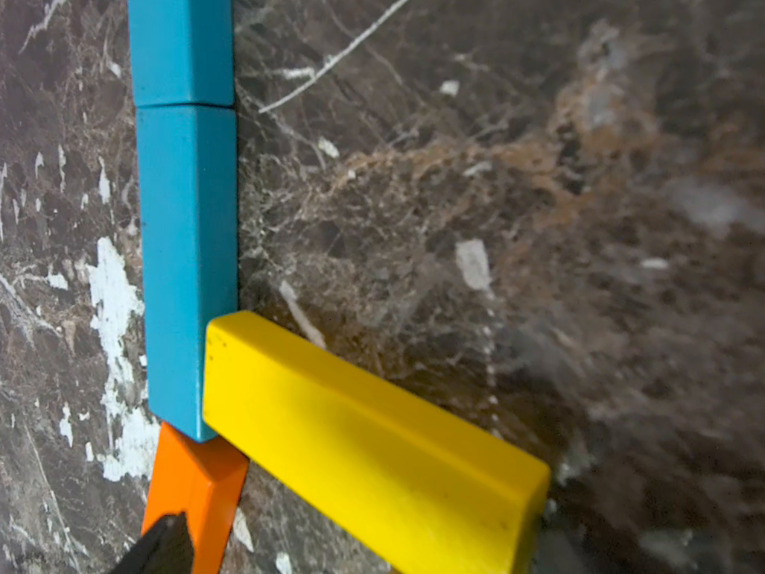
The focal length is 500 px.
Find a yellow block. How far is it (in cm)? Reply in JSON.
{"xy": [436, 493], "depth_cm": 9.6}
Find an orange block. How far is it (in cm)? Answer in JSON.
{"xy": [197, 478], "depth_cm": 15.0}
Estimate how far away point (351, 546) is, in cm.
13.4
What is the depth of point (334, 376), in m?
0.115
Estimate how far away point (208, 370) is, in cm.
13.7
